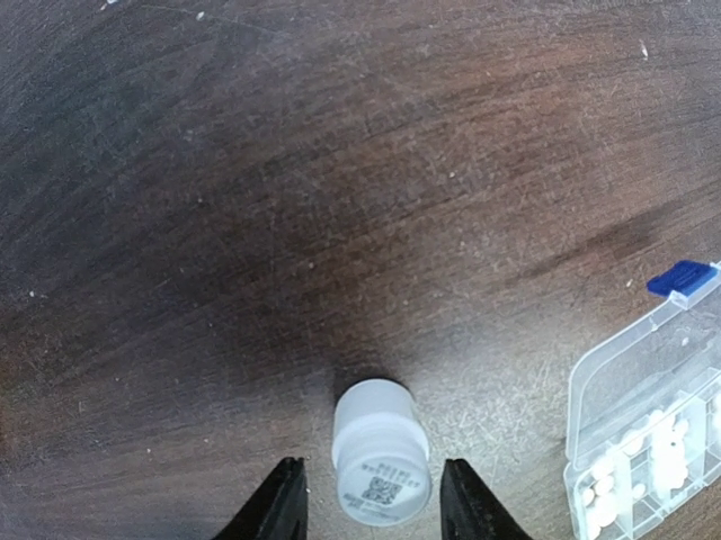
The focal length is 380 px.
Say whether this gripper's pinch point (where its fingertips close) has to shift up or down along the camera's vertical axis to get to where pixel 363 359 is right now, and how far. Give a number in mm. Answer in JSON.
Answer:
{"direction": "up", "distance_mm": 25}

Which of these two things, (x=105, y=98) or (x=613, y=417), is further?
(x=613, y=417)

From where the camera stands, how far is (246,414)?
0.444ft

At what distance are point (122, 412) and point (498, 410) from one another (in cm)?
15.9

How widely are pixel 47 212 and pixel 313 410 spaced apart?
0.146 meters

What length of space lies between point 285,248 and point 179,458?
0.102 metres

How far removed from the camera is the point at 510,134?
128 mm

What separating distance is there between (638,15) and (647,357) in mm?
168

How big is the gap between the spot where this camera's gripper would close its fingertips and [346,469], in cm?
1.1

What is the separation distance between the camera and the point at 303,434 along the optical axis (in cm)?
13.7

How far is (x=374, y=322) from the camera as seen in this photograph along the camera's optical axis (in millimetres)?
134

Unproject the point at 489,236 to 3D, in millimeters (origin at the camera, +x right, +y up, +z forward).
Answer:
(43, 16, 132)

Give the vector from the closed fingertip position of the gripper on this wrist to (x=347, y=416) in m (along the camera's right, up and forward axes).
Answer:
(-0.008, 0.011, 0.019)

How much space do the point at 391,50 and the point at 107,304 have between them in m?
0.150

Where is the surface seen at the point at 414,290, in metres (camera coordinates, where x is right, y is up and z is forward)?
(0.015, -0.003, 0.133)

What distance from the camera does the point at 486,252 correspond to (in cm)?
13.2

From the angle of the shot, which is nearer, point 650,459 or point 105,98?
point 105,98

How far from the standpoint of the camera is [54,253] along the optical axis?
0.126 meters

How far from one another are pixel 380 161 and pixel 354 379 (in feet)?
0.258

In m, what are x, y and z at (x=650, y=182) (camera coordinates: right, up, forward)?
(0.123, 0.043, 0.132)

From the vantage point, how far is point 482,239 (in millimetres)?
132

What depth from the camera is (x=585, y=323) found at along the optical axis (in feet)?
0.449

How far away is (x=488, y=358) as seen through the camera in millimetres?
136

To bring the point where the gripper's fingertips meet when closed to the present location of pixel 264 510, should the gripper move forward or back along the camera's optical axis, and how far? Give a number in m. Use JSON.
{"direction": "back", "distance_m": 0.025}
